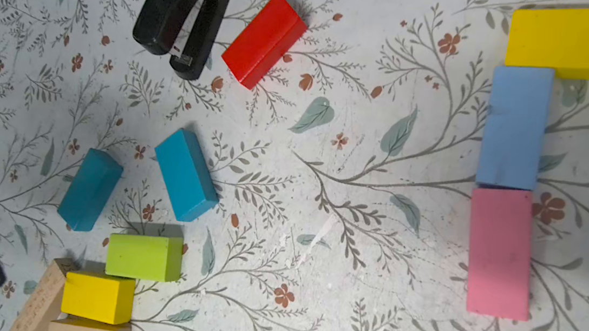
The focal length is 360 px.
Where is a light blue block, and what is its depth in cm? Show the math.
Location: (522, 86)
Endpoints: (504, 187), (525, 67)
Span in pixels = sqrt((525 - 504)**2 + (187 - 67)**2) = 122 px
Physical span ~ 6.1 cm
Depth = focal length * physical span / span in pixels = 360 * 6.1 / 122 = 18.0 cm
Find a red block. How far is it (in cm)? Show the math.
Location: (276, 26)
Endpoints: (233, 74), (293, 9)
Span in pixels = sqrt((293 - 233)**2 + (74 - 9)**2) = 88 px
Physical span ~ 5.9 cm
Depth = focal length * physical span / span in pixels = 360 * 5.9 / 88 = 24.1 cm
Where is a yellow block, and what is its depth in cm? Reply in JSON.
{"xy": [587, 44], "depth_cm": 18.3}
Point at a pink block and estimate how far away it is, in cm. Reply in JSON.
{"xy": [501, 208], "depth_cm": 18.7}
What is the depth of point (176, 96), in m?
0.30
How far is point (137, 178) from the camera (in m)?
0.30
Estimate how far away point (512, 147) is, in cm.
18.9
